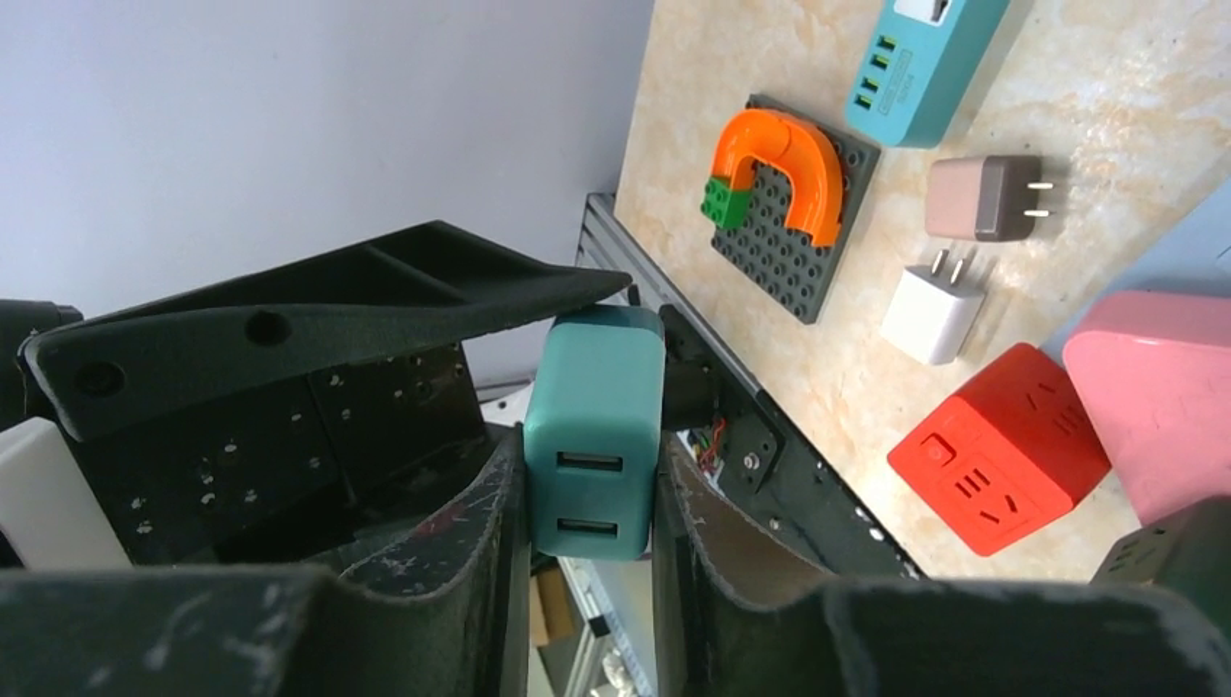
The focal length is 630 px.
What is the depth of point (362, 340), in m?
0.14
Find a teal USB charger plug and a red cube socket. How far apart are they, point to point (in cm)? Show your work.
Teal USB charger plug: pixel (929, 42), depth ≈ 31.4 cm
Red cube socket: pixel (1002, 458), depth ≈ 24.6 cm
Gap across the image ≈ 19.9 cm
Depth gap = 31.4 - 24.6 = 6.8 cm
Distance = sqrt(gap across the image^2 + depth gap^2) = sqrt(19.9^2 + 6.8^2) = 21.0 cm
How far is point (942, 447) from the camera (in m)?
0.27
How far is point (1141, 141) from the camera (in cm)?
26.7
